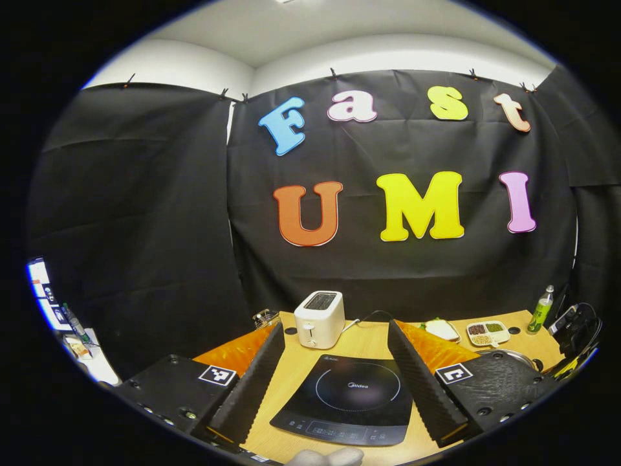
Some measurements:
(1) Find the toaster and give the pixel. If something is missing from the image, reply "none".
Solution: (319, 317)
